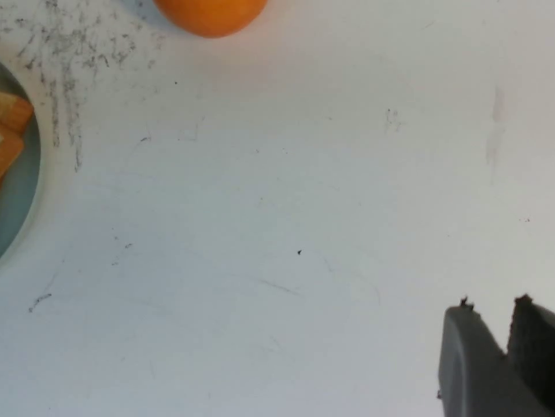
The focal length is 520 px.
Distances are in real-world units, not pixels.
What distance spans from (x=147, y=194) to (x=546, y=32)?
11.27 inches

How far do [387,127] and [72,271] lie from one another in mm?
223

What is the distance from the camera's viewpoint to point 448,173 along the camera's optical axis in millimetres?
335

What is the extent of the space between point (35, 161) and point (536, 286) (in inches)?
12.49

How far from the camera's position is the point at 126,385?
320 millimetres

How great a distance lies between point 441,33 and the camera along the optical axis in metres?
0.357

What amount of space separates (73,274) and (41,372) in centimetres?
6.2

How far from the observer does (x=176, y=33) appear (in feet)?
1.208

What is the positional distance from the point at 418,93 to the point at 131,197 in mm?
201

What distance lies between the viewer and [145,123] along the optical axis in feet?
1.165

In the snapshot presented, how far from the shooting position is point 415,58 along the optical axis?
0.354 metres

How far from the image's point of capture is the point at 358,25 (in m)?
0.362

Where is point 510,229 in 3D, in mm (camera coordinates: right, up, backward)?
(145, -13, -325)

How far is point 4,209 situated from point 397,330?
256 mm

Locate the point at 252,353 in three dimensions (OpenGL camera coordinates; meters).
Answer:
(-0.015, -0.088, -0.319)

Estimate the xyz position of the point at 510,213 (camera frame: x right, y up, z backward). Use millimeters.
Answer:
(146, -3, -327)

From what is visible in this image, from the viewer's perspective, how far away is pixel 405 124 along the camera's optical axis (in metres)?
0.344

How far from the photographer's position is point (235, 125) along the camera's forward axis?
1.152ft
